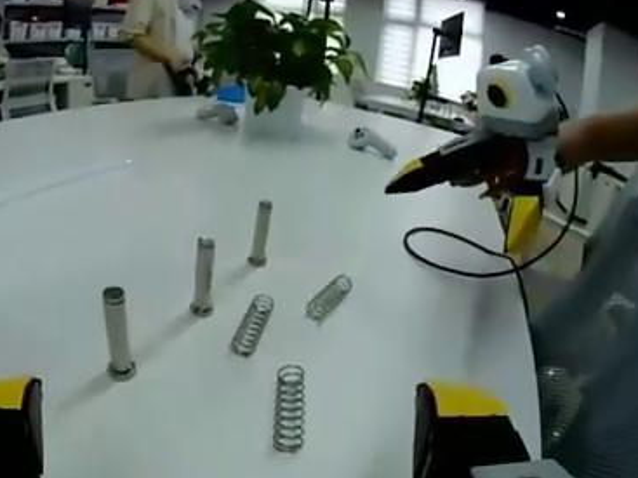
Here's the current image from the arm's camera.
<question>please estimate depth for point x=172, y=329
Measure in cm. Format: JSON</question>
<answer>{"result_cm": 22.5}</answer>
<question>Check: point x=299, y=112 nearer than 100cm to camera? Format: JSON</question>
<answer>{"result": true}</answer>
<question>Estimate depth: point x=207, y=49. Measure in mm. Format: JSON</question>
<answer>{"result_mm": 770}</answer>
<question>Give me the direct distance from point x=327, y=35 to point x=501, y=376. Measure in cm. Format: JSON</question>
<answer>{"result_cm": 73.6}</answer>
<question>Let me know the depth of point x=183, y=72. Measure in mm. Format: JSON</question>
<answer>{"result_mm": 1345}</answer>
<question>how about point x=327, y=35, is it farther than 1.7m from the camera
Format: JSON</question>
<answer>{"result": false}</answer>
